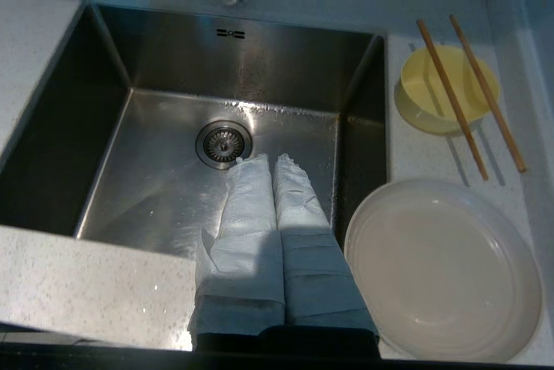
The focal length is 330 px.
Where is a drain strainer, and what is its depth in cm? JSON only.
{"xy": [223, 143], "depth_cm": 67.8}
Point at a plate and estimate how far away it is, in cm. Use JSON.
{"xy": [439, 260], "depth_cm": 35.7}
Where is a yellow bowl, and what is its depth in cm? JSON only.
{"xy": [423, 106], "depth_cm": 38.9}
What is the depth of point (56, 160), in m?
0.550
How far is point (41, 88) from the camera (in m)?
0.494
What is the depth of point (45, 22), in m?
0.523
